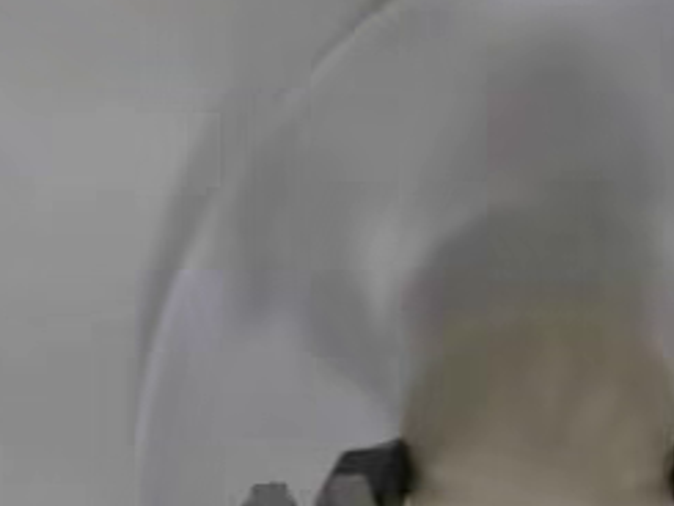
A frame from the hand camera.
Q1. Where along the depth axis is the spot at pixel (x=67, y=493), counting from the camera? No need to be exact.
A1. 255 millimeters

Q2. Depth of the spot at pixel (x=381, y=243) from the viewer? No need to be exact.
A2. 235 millimeters

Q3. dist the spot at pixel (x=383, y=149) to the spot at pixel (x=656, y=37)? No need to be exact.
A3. 76 millimeters

